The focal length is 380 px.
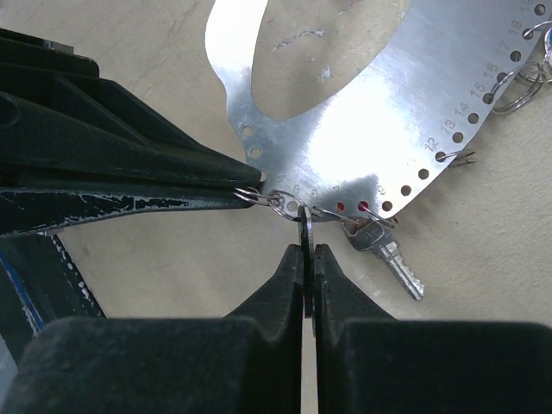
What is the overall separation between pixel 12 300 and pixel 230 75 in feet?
0.957

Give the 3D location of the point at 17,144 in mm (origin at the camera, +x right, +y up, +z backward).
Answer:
(-69, 17, -108)

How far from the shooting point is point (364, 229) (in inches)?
6.12

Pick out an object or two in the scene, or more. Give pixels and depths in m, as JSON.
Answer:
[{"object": "bare silver key", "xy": [390, 254], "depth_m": 0.172}]

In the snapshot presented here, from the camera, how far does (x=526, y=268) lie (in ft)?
0.486

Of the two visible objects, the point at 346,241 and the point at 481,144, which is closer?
the point at 481,144

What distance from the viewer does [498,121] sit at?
0.493ft

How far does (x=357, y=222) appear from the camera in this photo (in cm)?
15.2

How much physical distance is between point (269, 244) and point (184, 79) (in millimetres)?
112

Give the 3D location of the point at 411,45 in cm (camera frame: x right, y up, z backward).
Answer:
(5.3, 6.3, -14.1)

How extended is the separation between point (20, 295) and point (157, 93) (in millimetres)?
209

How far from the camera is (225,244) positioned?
22.5cm

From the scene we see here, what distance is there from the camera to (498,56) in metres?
0.133

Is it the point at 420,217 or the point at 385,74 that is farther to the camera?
the point at 420,217

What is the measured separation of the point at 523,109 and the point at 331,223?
0.327 feet

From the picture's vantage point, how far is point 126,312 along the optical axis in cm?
27.1

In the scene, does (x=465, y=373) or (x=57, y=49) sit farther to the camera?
(x=57, y=49)

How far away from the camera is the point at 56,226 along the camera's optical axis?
12.0 centimetres
